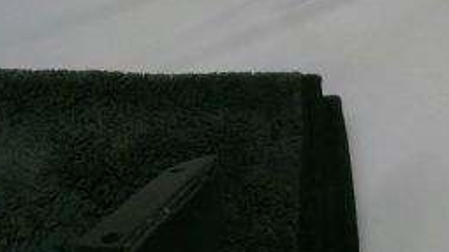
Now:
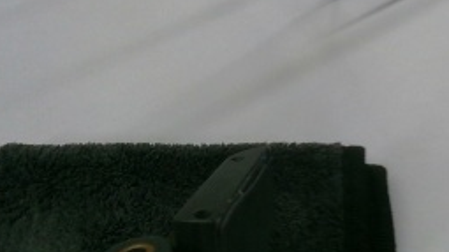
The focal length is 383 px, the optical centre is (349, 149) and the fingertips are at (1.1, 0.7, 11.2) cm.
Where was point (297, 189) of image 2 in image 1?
[260, 107]
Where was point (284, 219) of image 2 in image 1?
[250, 129]
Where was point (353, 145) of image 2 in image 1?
[310, 73]
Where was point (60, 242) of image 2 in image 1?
[30, 149]
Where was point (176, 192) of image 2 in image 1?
[147, 114]
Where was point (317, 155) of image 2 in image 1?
[279, 79]
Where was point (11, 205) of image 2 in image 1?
out of view
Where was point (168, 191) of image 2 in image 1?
[138, 112]
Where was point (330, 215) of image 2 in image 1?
[291, 127]
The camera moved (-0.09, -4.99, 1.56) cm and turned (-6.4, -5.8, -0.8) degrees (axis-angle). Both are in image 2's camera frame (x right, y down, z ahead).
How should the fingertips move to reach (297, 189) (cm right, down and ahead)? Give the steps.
Match in image 1: (260, 107)
Lens distortion: small
Without the rotation = (260, 107) rotated by (6.4, 5.8, 0.8) degrees = (300, 63)
Shift in y = 63 - 189 = -126 px
Pixels from centre = 63 - 149 = -86 px
Depth = (focal length × move down - pixels from centre × move ahead) / shift = (383 × (-4.99) - (-86) × 1.56) / (-126) = (-1911.17 - (-134.16)) / (-126) = -1777.01 / (-126) = 14.1 cm
Right of the camera = (x - centre x) × depth / focal length = (297 - 349) × 14.1 / 383 = -1.9 cm
Down from the camera = (y - centre y) × depth / focal length = (189 - 149) × 14.1 / 383 = 1.5 cm
Offset = (right, down, depth) - fingertips = (-1.9, 1.5, 14.1) - (1.1, 0.7, 11.2) = (-3.0, 0.8, 2.9) cm
Is that point where the fingertips would close? no
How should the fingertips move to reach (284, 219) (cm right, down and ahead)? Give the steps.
Match in image 1: (250, 129)
Lens distortion: small
Without the rotation = (250, 129) rotated by (6.4, 5.8, 0.8) degrees = (290, 85)
Shift in y = 85 - 219 = -134 px
Pixels from centre = 85 - 149 = -64 px
Depth = (focal length × move down - pixels from centre × move ahead) / shift = (383 × (-4.99) - (-64) × 1.56) / (-134) = (-1911.17 - (-99.84)) / (-134) = -1811.33 / (-134) = 13.5 cm
Right of the camera = (x - centre x) × depth / focal length = (284 - 349) × 13.5 / 383 = -2.3 cm
Down from the camera = (y - centre y) × depth / focal length = (219 - 149) × 13.5 / 383 = 2.5 cm
Offset = (right, down, depth) - fingertips = (-2.3, 2.5, 13.5) - (1.1, 0.7, 11.2) = (-3.4, 1.8, 2.3) cm
Is that point where the fingertips would close? no
